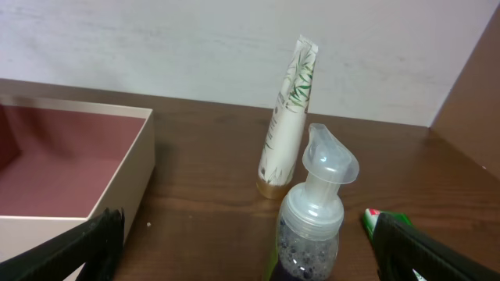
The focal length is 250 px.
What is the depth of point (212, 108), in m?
0.584
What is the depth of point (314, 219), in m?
0.165
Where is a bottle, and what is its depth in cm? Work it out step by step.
Position in the image: (311, 211)
Edges: (283, 199), (343, 215)
Span in pixels = √((343 - 283)² + (215 - 199)²) = 62 px
Actual span ≈ 4.2 cm
Distance = focal length · actual span / span in pixels = 250 · 4.2 / 62 = 16.9 cm
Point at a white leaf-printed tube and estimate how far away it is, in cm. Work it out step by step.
Position in the image: (280, 151)
Edges: (269, 198), (307, 39)
Span in pixels = √((307 - 269)² + (198 - 39)²) = 163 px
Actual span ≈ 20.7 cm
Distance = focal length · actual span / span in pixels = 250 · 20.7 / 163 = 31.7 cm
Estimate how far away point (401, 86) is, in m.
0.611
